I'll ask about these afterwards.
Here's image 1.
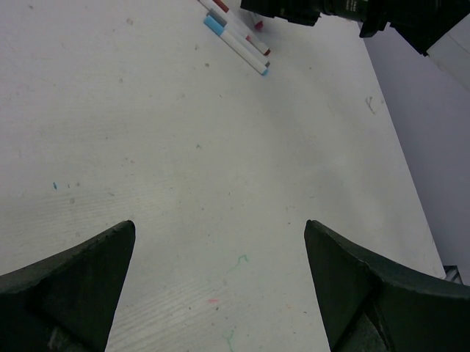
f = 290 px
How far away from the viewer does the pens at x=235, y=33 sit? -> About 0.432 m from the camera.
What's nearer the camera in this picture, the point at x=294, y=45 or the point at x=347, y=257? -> Closer: the point at x=347, y=257
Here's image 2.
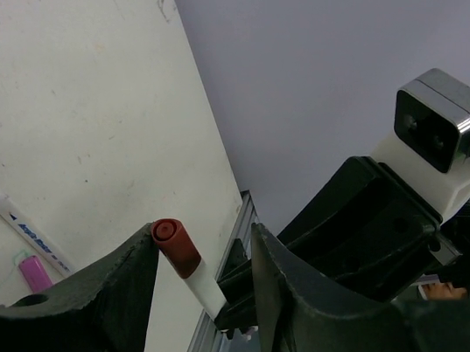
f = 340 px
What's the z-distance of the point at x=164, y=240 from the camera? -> Its depth is about 0.130 m.
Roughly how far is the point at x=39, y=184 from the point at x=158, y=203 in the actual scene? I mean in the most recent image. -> About 0.186 m.
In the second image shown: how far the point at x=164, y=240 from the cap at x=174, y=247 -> About 0.005 m, straight-line.
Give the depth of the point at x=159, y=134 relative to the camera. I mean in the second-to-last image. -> Estimated at 0.323 m.
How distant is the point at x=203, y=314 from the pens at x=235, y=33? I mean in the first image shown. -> I'd say 0.388 m.
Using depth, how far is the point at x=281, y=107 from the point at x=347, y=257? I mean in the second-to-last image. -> Best guess: 0.394 m.
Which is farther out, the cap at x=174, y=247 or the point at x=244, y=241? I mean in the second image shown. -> The point at x=244, y=241 sits farther back.
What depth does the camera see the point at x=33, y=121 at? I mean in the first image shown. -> Depth: 0.252 m.
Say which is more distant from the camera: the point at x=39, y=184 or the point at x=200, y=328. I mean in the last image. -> The point at x=200, y=328, it's more distant.
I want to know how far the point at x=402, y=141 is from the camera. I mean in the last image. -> Roughly 0.205 m.
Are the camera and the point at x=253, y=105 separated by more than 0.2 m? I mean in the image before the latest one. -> Yes.
